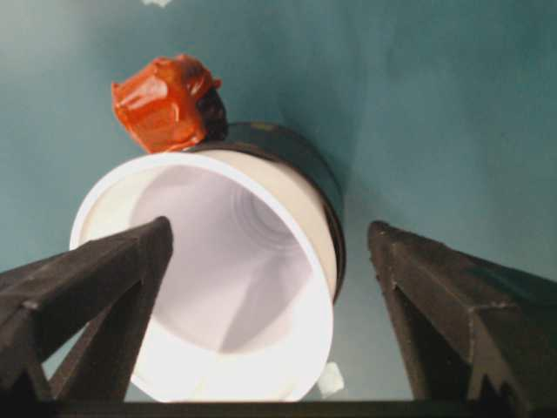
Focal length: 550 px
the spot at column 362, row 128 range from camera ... 22.0 cm
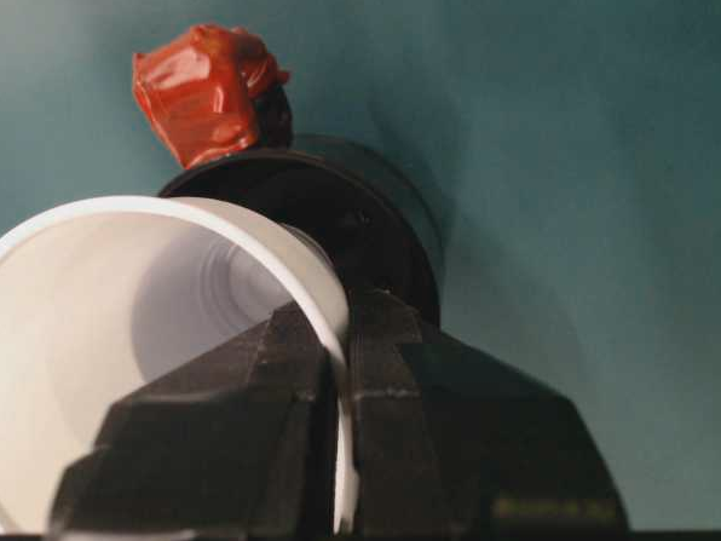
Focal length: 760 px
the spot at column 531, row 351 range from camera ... 22.8 cm
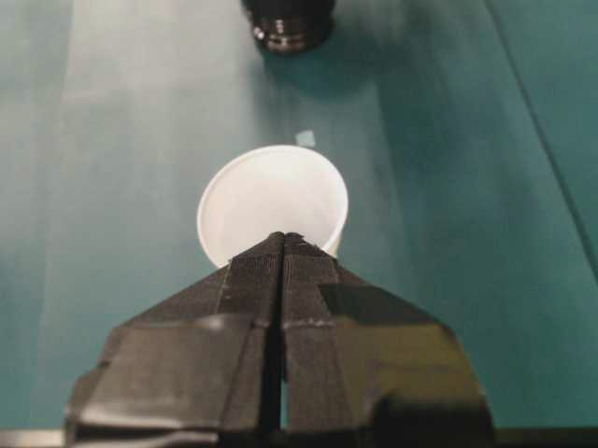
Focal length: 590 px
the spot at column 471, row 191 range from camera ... 37.0 cm
